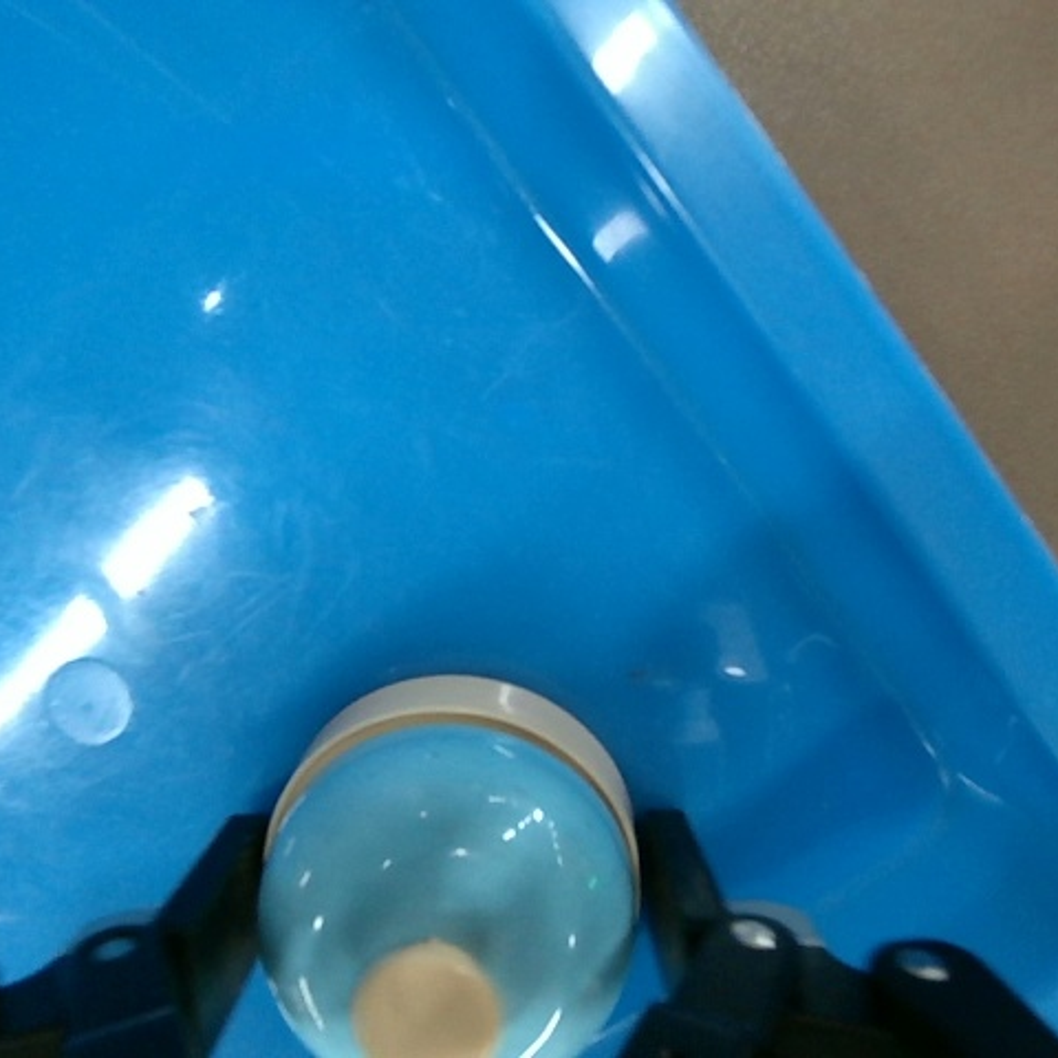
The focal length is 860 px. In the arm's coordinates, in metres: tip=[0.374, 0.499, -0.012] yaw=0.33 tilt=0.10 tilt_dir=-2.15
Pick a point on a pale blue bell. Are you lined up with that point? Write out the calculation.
Pale blue bell: at (450, 860)
Where the gripper would land: (455, 842)
Gap right in the image ≈ 0.007 m
Gap up in the image ≈ 0.026 m, after correcting for the viewing angle (in raw pixels, the point is below the landing spot)
Image right, in the arm's axes = (cos(yaw), sin(yaw)) = (cos(0.33), sin(0.33)) = (0.946, 0.324)
Image up, in the arm's axes = (-sin(yaw), cos(yaw)) = (-0.324, 0.946)
Move = gap right × image right + gap up × image up = 0.007 × (0.946, 0.324) + 0.026 × (-0.324, 0.946) = (-0.002, 0.027) m
Target = tip + move = (0.374, 0.499) + (-0.002, 0.027) = (0.372, 0.526) m
Length of the move = √((-0.002)² + 0.027²) = 0.027 m
Lined up (within 0.02 m)? 0.027 ≥ 0.02, so no
